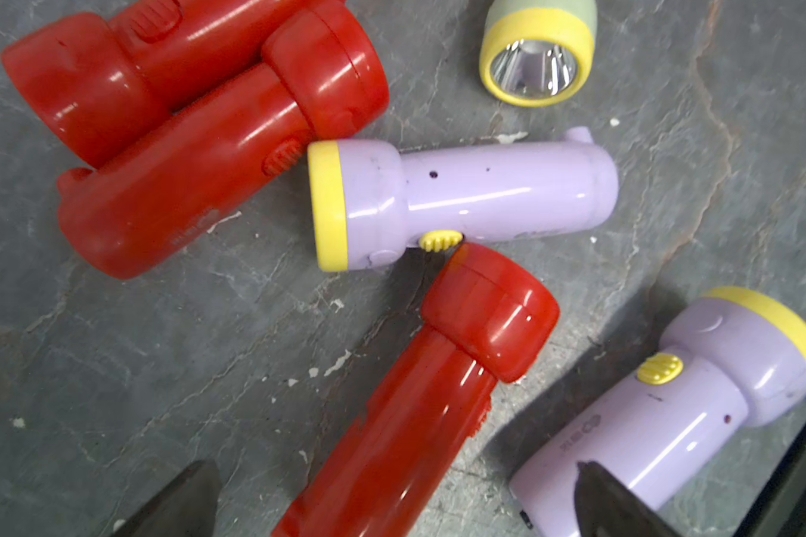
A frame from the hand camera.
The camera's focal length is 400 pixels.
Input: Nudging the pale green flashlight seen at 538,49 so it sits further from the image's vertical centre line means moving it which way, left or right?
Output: right
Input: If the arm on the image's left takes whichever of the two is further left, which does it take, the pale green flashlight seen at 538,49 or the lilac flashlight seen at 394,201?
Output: the lilac flashlight
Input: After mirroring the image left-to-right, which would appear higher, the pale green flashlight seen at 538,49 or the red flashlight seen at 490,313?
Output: the pale green flashlight
